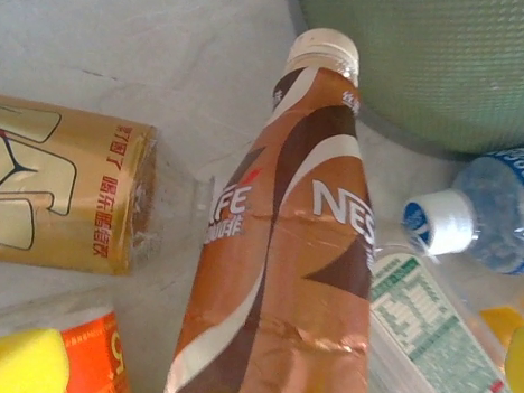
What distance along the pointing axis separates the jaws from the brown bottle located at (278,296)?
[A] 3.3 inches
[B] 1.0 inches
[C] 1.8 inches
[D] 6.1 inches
B
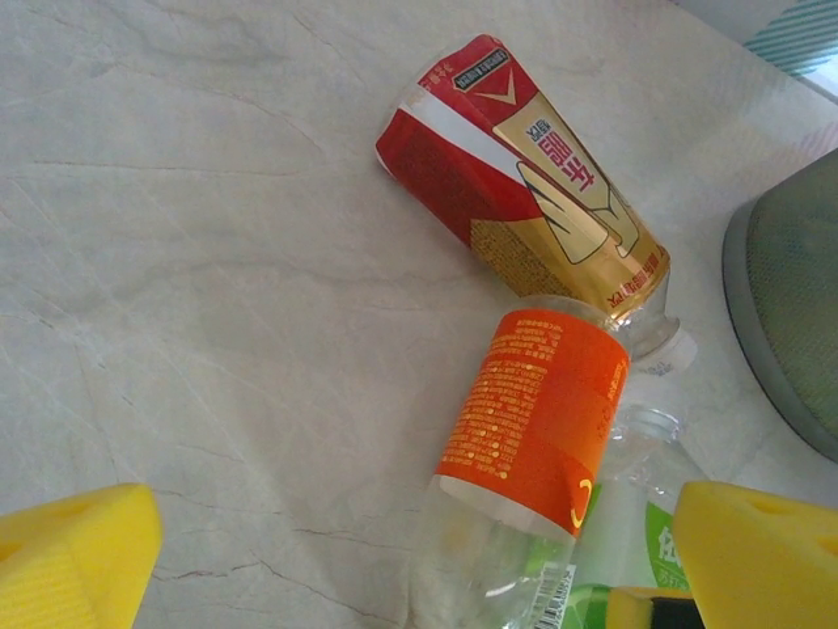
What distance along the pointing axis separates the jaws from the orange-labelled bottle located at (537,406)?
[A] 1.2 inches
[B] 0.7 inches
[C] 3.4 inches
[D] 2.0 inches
C
